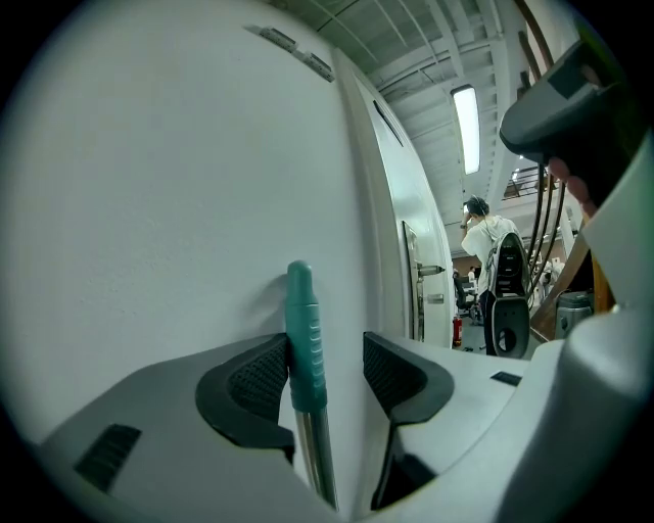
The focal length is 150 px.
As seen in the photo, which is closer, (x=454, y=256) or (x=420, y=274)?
(x=420, y=274)

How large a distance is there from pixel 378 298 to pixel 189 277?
0.20 meters

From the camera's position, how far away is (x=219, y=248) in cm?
7.9

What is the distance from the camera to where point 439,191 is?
98.08 inches

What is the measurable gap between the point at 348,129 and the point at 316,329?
325 millimetres

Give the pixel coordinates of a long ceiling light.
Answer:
[468, 128]

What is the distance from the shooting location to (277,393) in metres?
0.07

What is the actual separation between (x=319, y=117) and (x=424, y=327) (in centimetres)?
53.8

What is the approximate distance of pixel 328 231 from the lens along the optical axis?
15.0 centimetres

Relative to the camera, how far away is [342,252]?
162 mm

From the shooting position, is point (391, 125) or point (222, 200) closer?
point (222, 200)

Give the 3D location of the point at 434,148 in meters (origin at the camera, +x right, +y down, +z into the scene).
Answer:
(1.443, -1.514, 1.535)

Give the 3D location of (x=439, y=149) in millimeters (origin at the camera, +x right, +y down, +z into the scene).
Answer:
(1526, -1514, 1528)

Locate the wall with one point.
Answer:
[153, 205]

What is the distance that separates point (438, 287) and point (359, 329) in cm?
79.3

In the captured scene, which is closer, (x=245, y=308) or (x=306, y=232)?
(x=245, y=308)

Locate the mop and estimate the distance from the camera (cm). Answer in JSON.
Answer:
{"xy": [305, 337], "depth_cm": 8.6}

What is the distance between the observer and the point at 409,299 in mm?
321

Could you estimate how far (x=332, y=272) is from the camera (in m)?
0.15

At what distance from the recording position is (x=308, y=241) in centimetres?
12.9
